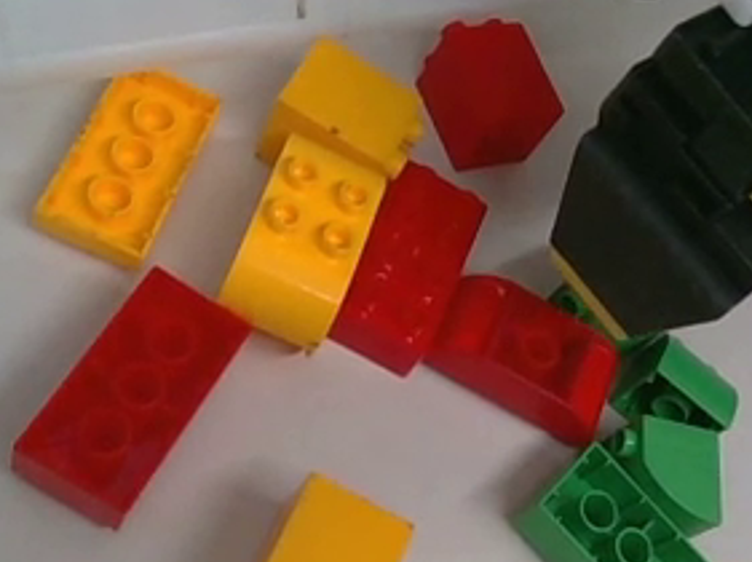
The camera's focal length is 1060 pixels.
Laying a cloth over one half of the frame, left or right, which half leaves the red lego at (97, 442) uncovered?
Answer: right
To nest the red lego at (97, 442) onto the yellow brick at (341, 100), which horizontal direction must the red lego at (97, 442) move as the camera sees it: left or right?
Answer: right
